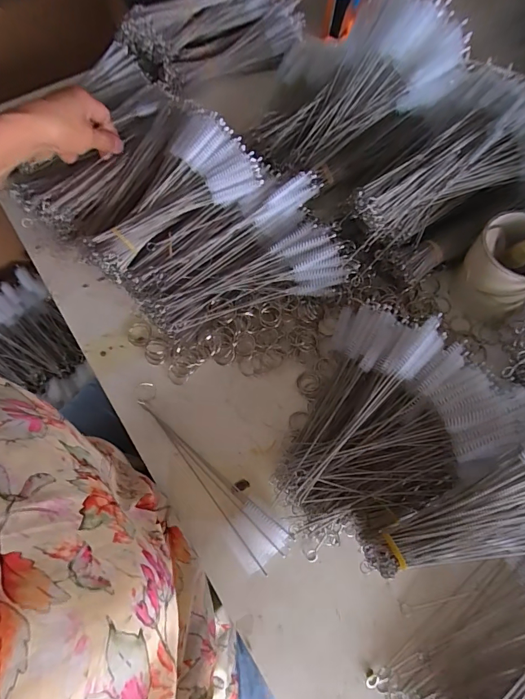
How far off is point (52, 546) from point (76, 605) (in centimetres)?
3.3

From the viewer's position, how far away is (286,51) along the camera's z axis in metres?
0.599

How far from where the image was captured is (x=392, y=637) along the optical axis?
0.300m

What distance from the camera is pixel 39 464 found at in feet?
0.739

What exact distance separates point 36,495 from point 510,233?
0.461 metres

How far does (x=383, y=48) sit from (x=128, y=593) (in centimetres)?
54.3

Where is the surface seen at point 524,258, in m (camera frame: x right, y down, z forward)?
(0.256, -0.086, 0.378)

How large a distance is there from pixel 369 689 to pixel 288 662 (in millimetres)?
69

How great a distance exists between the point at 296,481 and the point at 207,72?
1.929 ft

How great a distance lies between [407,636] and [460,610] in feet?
0.163

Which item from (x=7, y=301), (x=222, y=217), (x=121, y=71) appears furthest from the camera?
(x=7, y=301)

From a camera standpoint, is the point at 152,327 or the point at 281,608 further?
the point at 152,327

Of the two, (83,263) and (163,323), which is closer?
(163,323)

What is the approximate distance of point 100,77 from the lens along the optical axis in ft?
1.848

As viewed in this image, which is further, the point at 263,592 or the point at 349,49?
the point at 349,49

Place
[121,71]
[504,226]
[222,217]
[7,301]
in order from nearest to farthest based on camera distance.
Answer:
1. [504,226]
2. [222,217]
3. [121,71]
4. [7,301]

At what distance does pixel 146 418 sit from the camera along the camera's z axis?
1.284ft

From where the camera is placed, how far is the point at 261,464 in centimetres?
36.7

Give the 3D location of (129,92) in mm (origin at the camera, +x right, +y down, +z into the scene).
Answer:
(-174, -333, 556)

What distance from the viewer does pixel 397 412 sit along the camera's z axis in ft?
1.101

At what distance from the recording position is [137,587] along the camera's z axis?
200 millimetres

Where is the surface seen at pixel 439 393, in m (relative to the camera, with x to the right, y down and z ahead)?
(0.157, 0.041, 0.331)

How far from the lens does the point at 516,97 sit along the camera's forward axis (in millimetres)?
392
